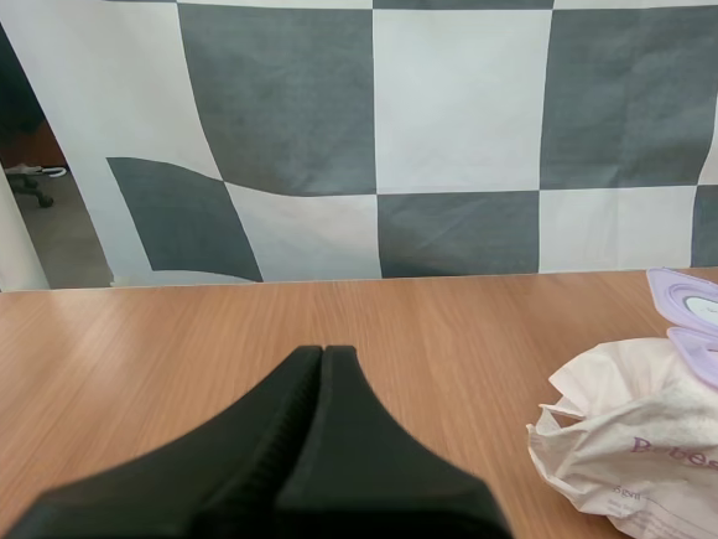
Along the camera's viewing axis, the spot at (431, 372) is thirteen inches out.
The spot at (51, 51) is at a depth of sixteen inches.
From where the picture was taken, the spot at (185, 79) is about sixteen inches away.
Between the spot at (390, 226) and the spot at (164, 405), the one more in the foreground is the spot at (164, 405).
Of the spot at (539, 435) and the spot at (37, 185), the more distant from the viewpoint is the spot at (37, 185).
